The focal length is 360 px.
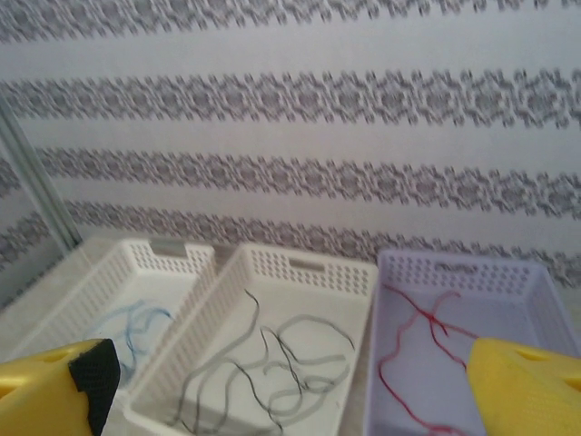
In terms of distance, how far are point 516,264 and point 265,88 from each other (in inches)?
18.85

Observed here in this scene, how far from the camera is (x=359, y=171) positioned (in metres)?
0.565

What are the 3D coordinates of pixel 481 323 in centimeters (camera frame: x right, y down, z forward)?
(30.6, 16.3, 56.8)

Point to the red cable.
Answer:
(423, 313)

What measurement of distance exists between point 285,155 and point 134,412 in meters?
0.417

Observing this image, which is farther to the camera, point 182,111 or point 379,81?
point 182,111

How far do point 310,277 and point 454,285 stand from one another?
0.248m

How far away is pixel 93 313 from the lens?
64.2 centimetres

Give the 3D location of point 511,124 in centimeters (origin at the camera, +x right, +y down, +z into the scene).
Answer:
(28.8, -12.6, 46.1)

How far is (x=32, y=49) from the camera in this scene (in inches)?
24.08

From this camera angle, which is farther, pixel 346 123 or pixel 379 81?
pixel 346 123

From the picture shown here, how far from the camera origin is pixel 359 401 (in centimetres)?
48.6

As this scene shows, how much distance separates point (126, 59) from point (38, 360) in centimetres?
61.0

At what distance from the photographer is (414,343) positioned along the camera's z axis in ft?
1.813

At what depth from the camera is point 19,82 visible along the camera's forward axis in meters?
0.663

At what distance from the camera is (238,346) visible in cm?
57.9

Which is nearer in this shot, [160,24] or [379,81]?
[379,81]

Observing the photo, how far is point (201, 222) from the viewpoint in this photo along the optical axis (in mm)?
740
